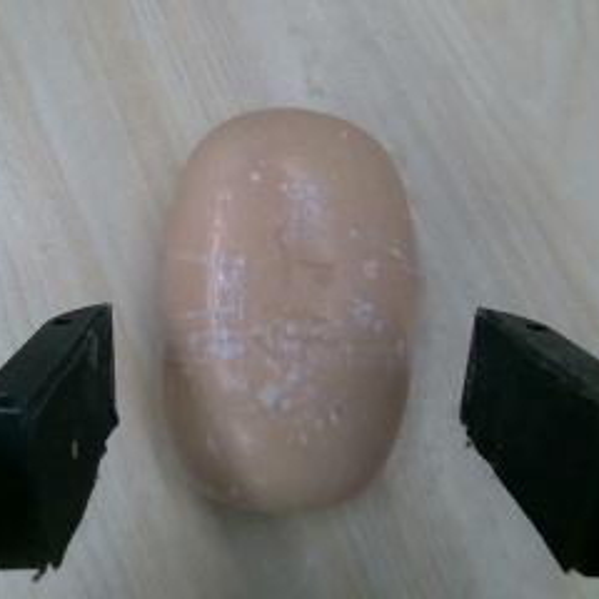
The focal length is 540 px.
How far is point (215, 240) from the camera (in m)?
0.117
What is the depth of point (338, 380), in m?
0.114
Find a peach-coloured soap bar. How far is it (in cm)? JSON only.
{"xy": [285, 275], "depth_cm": 11.6}
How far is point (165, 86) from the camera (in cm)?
14.5
